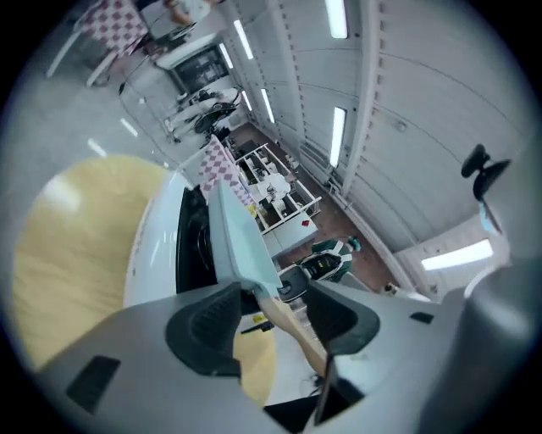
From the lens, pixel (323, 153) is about 3.0 meters away.
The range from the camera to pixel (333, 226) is 3.1 meters.
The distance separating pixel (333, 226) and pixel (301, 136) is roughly 2.8 meters.
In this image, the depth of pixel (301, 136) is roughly 3.5 meters.
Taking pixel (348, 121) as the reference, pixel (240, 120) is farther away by 3.0 meters.
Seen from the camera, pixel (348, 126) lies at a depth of 1.9 meters.
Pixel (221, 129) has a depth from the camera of 4.6 meters.
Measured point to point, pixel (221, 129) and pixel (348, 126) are 5.0 meters apart.
